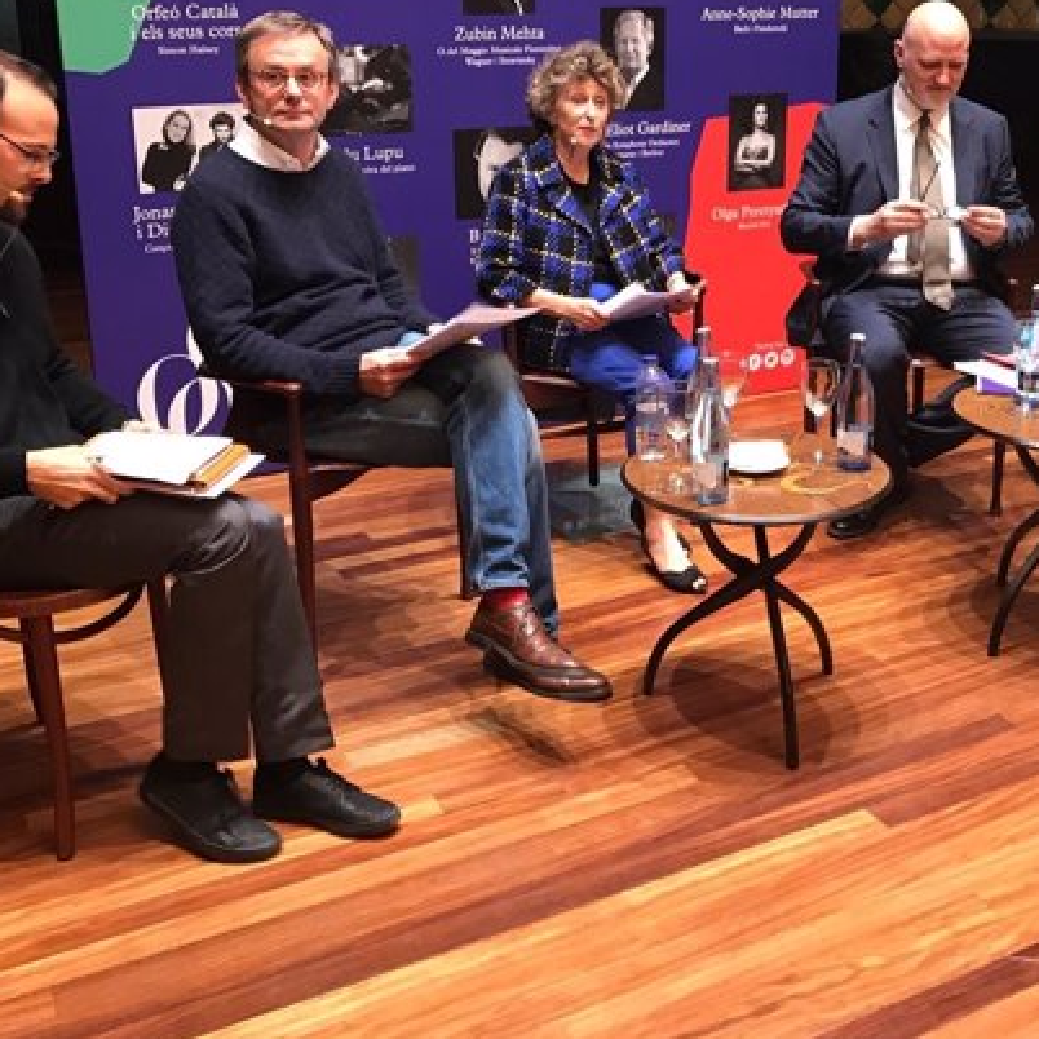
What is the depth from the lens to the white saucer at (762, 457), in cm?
291.2
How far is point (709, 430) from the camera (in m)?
2.771
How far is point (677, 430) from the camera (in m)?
2.959
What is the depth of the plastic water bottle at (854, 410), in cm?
290.6
